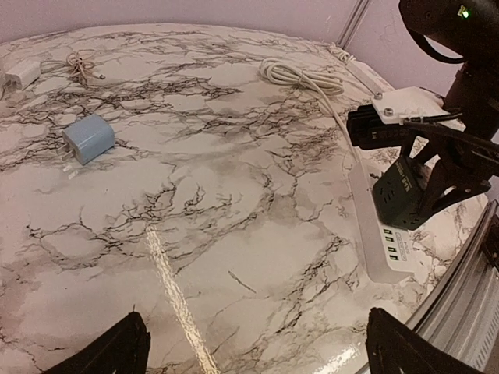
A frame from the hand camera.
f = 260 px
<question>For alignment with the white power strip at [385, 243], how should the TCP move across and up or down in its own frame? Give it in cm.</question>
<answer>Go 13.2 cm right and 6.1 cm down.</answer>
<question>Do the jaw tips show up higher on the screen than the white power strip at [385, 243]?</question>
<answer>No.</answer>
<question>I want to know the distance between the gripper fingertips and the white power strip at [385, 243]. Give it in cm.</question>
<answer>19.9 cm in a straight line.</answer>
